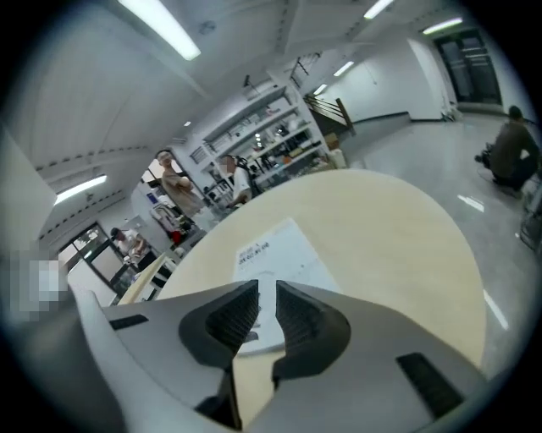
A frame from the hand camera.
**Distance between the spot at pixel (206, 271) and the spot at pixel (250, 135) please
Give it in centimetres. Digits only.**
246.9

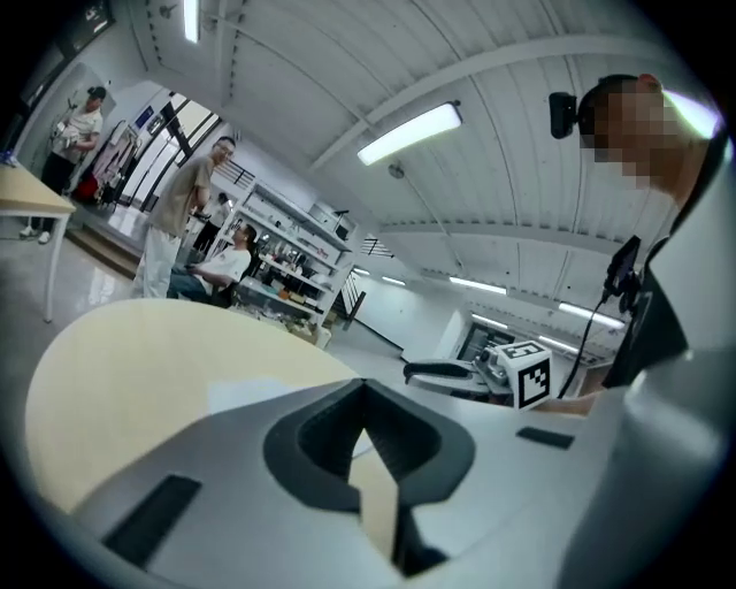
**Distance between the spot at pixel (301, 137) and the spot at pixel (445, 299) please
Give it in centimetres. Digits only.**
486.3

